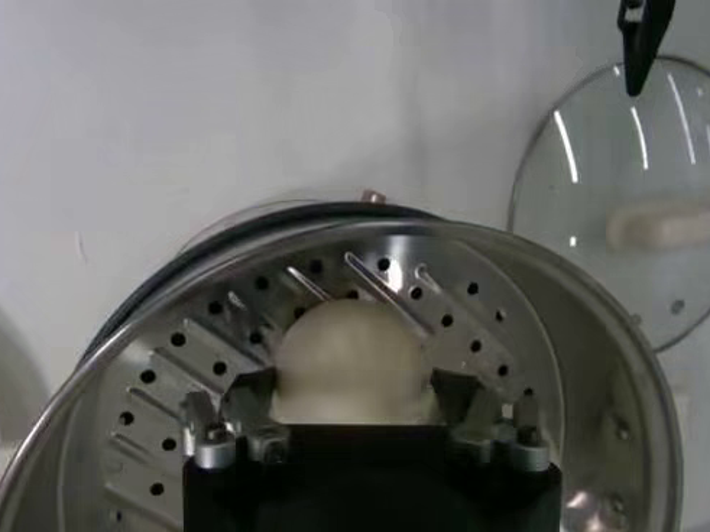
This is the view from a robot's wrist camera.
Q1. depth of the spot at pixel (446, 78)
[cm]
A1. 38.6

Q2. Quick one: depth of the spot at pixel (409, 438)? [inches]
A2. 6.2

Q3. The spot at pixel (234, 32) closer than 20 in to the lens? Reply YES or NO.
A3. YES.

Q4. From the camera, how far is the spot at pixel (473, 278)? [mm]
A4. 257

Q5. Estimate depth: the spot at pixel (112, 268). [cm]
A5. 33.9

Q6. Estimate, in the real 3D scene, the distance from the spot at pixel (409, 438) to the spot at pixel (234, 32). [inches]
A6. 12.0

